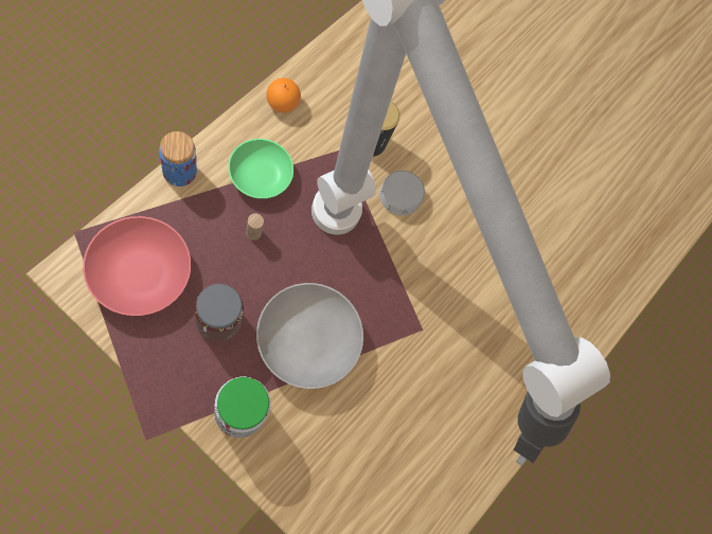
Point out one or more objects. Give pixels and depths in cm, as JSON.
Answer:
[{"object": "jar", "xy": [218, 313], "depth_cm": 121.0}, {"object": "bowl", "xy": [309, 335], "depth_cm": 133.5}]

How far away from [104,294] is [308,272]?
36.5cm

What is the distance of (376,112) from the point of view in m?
1.04

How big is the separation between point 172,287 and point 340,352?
0.32 metres

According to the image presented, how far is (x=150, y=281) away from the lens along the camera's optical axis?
1.31 meters

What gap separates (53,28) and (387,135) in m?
1.62

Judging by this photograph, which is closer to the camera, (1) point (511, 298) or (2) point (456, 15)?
(1) point (511, 298)

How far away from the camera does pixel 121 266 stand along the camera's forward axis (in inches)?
51.50

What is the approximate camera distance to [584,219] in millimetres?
1522

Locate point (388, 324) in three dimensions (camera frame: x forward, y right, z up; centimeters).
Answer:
(137.4, 6.1, -10.8)

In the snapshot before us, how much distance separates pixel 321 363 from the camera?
4.339 feet

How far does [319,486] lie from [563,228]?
0.71 meters

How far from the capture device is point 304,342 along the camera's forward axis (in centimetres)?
132.9

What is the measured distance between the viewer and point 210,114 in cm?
247.3

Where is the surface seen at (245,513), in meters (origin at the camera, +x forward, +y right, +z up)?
(2.120, -0.320, -0.713)

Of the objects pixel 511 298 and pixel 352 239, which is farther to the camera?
pixel 352 239

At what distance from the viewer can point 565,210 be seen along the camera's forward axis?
1520 millimetres

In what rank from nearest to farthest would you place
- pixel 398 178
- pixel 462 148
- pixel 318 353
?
1. pixel 462 148
2. pixel 318 353
3. pixel 398 178
